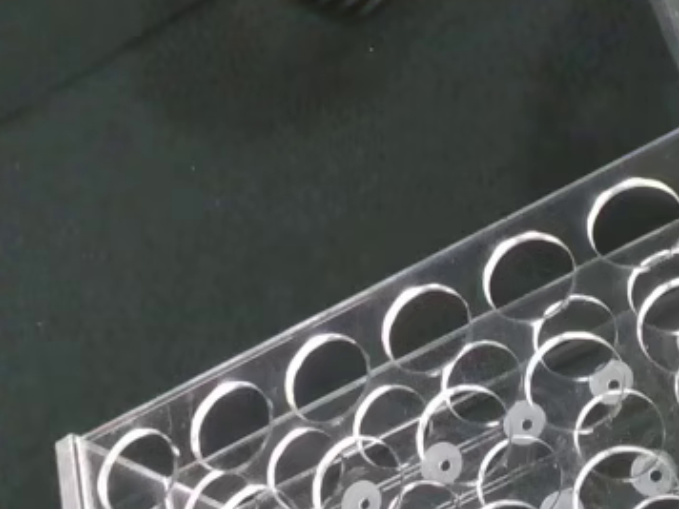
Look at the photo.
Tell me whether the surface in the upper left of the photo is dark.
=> Yes, it's dark
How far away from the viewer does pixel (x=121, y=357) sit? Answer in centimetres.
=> 36.3 cm.
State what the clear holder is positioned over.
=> A dark surface
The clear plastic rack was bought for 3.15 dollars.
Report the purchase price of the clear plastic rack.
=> The clear plastic rack cost 3.15 dollars.
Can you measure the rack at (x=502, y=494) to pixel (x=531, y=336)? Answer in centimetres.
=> 3.7 cm.
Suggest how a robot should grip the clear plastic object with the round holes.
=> Gently, by its outer edges
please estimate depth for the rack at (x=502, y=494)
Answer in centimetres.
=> 27.2 cm.
